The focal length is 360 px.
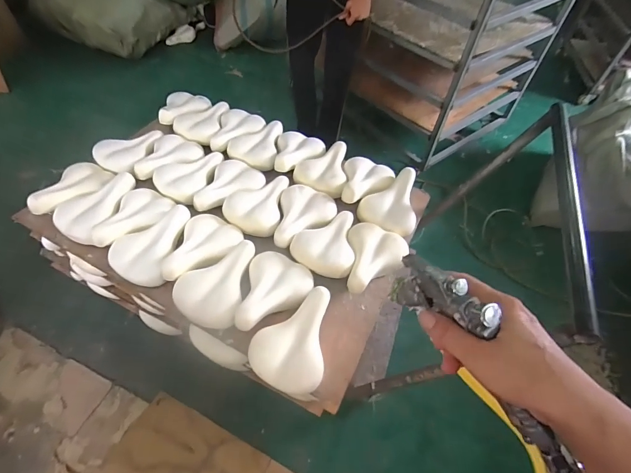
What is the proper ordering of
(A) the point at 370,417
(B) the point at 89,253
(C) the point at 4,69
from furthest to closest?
(C) the point at 4,69 → (A) the point at 370,417 → (B) the point at 89,253

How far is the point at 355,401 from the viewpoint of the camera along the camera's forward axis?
1179 mm

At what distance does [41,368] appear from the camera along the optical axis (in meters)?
1.19

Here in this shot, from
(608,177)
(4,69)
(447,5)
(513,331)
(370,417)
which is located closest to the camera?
(513,331)

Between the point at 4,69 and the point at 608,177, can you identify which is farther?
the point at 4,69

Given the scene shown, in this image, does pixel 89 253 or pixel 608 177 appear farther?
pixel 608 177

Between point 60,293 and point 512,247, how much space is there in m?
1.83

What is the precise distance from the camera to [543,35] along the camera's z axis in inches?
64.99

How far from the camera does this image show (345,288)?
0.97 m

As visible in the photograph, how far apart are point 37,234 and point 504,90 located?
6.874 feet

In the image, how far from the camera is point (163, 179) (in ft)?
3.62

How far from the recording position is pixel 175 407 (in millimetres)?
1142

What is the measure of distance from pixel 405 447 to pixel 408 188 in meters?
0.80

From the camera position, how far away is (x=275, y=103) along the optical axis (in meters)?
2.29

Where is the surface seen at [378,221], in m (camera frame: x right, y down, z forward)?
(0.185, -0.044, 1.079)

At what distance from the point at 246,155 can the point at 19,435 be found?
1131 millimetres

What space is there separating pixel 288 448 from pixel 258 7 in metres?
2.60

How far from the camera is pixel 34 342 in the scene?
48.64 inches

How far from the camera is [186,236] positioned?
0.98 m

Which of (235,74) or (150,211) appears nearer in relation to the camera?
(150,211)

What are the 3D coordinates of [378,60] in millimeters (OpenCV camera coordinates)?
(307, -861, 1769)

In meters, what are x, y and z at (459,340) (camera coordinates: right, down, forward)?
(0.108, 0.079, 0.277)

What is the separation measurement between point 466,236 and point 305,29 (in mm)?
1159
